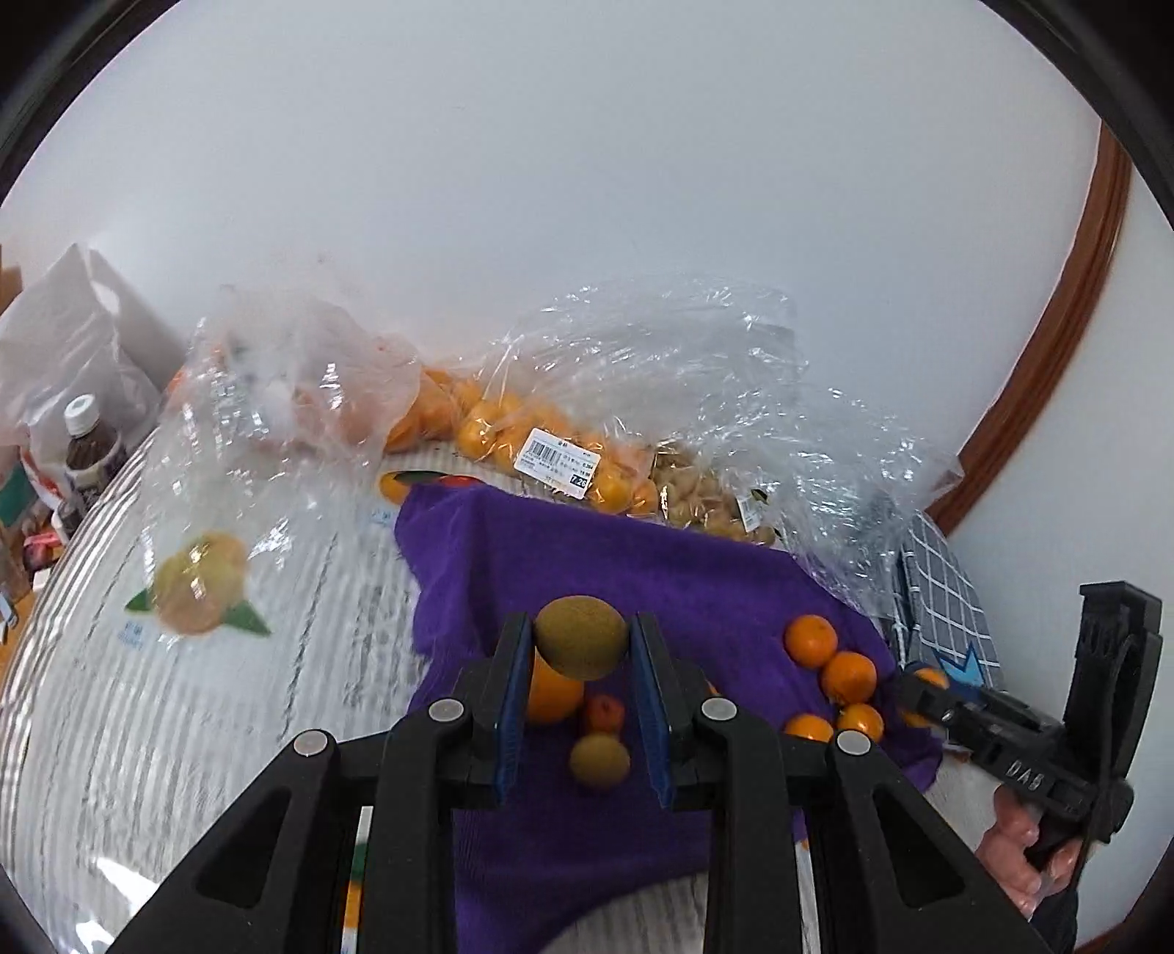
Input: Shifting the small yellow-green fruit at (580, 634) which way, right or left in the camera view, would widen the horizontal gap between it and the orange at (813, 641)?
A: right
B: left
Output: B
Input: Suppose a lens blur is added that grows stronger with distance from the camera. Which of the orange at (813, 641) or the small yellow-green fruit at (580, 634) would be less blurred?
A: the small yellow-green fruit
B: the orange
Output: A
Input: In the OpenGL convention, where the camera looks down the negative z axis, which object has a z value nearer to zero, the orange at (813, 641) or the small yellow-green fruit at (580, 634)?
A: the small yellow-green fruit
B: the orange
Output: A
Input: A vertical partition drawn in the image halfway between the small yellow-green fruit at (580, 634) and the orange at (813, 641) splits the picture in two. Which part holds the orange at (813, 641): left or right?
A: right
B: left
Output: A
